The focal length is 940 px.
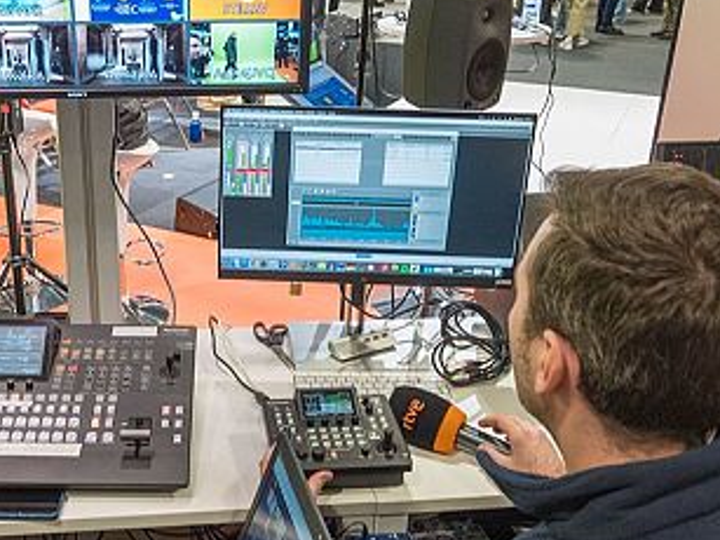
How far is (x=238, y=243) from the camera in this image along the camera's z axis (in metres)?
1.94

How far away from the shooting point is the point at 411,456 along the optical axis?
67.2 inches

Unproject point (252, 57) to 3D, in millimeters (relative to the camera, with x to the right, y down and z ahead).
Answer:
(-230, -432, 1908)

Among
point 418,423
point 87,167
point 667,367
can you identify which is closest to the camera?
point 667,367

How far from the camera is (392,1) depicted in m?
10.1

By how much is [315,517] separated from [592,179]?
514 mm

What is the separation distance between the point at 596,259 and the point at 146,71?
1175 millimetres

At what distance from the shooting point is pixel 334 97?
149 inches

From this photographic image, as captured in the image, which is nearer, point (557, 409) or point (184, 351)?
point (557, 409)

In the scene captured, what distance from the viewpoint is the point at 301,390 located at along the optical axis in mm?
1780

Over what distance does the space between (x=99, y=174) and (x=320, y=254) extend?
565 millimetres

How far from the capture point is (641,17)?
11.6 m

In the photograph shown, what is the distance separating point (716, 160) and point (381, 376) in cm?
97

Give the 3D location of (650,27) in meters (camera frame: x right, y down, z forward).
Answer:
(3.10, -2.66, 10.99)

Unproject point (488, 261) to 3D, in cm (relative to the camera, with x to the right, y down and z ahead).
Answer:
(25, -2, 199)

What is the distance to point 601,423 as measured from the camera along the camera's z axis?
3.36 ft

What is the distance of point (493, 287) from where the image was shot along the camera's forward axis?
203 centimetres

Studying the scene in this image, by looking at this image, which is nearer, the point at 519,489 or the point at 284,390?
the point at 519,489

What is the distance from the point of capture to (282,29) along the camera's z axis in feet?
6.23

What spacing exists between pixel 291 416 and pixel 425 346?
50 cm

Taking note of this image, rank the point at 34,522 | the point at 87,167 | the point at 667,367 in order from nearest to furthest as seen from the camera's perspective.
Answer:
the point at 667,367 < the point at 34,522 < the point at 87,167

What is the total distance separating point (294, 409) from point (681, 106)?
9.39 ft

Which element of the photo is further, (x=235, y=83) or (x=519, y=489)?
(x=235, y=83)
